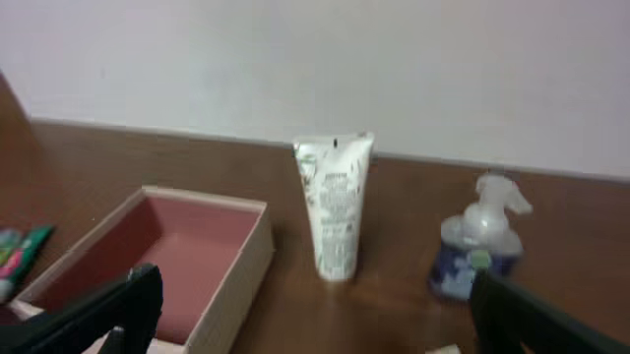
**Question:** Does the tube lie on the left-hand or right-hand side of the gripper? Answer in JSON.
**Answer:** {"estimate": "right"}

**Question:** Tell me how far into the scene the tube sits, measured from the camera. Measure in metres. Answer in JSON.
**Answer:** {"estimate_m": 0.328}

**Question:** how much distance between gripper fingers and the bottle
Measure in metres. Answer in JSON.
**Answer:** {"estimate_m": 0.286}

